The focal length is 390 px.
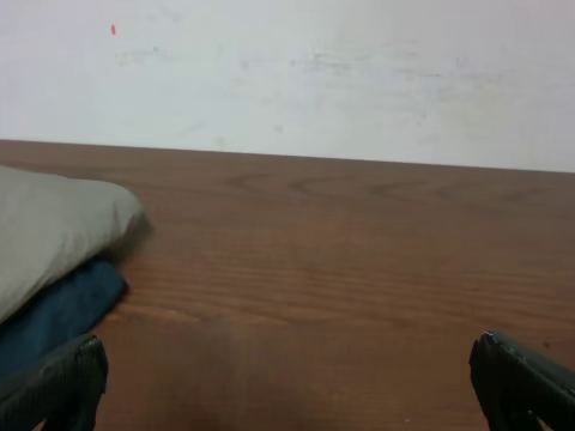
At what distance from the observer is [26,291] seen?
10.05 inches

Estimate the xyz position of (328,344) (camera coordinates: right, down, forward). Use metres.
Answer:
(0.033, 0.102, 0.307)

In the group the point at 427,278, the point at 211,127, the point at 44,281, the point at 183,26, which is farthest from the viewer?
the point at 211,127

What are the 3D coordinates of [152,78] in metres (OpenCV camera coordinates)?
(-0.191, -0.195, 0.553)

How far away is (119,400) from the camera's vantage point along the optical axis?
0.25m

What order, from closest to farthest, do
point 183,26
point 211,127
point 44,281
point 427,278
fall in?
point 44,281, point 427,278, point 183,26, point 211,127

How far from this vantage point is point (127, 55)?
0.54 metres

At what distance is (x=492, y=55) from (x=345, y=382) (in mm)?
513

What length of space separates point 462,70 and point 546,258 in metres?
0.29

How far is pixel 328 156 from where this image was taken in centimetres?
62.6

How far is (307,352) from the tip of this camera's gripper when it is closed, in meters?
0.22

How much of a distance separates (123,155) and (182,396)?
415 mm

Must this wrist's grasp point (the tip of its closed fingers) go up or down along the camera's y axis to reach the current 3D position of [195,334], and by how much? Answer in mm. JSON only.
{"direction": "down", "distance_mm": 59}

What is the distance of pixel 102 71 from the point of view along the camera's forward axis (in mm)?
546

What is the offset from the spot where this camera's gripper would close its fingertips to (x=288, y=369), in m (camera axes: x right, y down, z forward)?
(0.001, 0.079, 0.189)

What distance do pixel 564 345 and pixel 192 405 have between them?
12.03 inches

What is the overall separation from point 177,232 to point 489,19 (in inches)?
19.78

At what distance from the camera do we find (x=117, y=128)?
1.933ft

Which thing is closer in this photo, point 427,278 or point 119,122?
point 427,278

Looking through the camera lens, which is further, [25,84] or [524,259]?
[25,84]

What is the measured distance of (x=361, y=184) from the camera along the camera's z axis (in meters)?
0.55

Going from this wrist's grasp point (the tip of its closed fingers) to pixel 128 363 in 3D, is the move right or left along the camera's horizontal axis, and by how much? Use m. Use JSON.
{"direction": "left", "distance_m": 0.114}

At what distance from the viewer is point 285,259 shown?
0.40m

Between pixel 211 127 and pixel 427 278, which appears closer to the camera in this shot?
pixel 427 278

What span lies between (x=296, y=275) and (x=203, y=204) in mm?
166

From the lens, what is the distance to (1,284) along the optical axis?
24.7 cm

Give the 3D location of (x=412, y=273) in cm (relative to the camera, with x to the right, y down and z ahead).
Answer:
(12.6, 5.8, 38.9)
